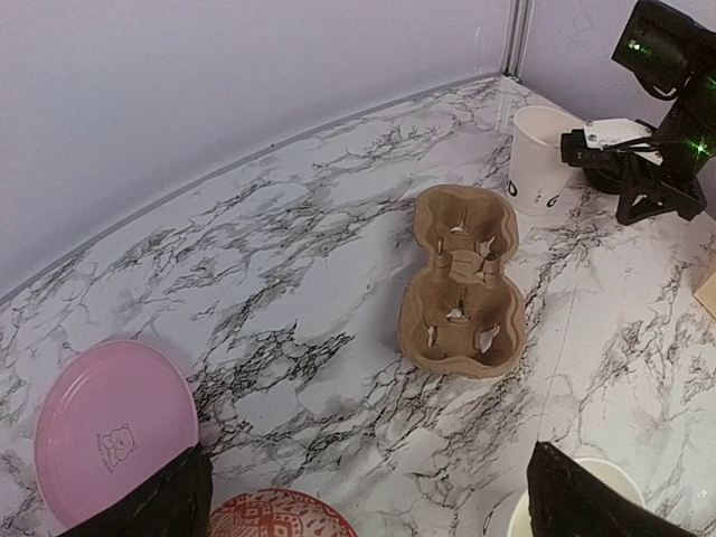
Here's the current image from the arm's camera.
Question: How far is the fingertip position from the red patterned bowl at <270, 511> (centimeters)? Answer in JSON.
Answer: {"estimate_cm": 19.3}

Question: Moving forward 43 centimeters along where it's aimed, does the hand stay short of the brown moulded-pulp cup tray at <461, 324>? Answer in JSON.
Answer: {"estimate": false}

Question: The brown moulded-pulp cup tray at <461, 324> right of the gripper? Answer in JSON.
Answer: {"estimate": true}

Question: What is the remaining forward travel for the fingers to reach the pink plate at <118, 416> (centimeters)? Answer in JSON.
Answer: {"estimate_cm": 14.6}

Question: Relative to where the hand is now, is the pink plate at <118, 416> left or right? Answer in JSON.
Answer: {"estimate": "left"}

